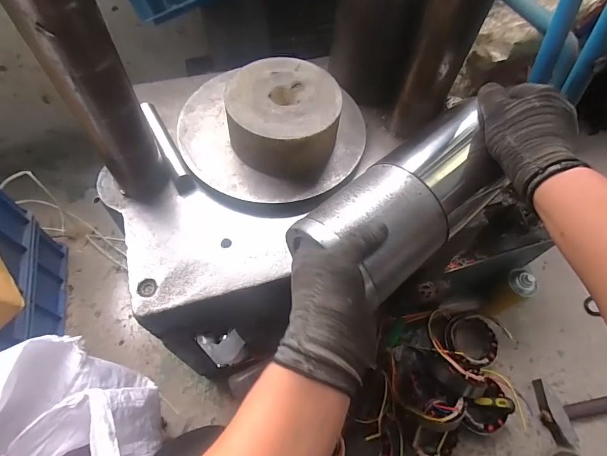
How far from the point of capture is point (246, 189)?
18.28 inches

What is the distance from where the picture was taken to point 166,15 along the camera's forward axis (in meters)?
0.568

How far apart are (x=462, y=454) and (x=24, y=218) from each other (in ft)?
3.311

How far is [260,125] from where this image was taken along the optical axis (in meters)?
0.424

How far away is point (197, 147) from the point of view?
0.494 metres

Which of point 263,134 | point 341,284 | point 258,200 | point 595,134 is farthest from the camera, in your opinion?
point 595,134

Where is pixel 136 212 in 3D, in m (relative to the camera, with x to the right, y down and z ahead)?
(-0.212, -0.019, 0.460)

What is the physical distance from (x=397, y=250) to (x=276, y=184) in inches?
7.55

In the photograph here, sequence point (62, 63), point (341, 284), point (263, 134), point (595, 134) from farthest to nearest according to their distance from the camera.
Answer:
point (595, 134) → point (263, 134) → point (62, 63) → point (341, 284)

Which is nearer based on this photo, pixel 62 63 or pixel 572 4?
pixel 62 63

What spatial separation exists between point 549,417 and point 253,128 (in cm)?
83.9

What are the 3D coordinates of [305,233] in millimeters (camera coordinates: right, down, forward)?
(2, 5, 346)

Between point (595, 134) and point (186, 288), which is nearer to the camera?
point (186, 288)

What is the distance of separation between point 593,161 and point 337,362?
143.3cm

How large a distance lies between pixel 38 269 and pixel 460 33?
2.852ft

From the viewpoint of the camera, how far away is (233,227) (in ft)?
1.506

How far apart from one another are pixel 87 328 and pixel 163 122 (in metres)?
0.541

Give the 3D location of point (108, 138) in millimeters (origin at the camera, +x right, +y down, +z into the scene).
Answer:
(-211, -97, 392)

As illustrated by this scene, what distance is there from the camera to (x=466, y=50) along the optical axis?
43.4 cm

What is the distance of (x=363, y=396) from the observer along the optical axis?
0.703m

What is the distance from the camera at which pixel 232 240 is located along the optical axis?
0.451m

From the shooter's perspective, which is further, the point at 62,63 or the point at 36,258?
the point at 36,258

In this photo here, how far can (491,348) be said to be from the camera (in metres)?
0.814
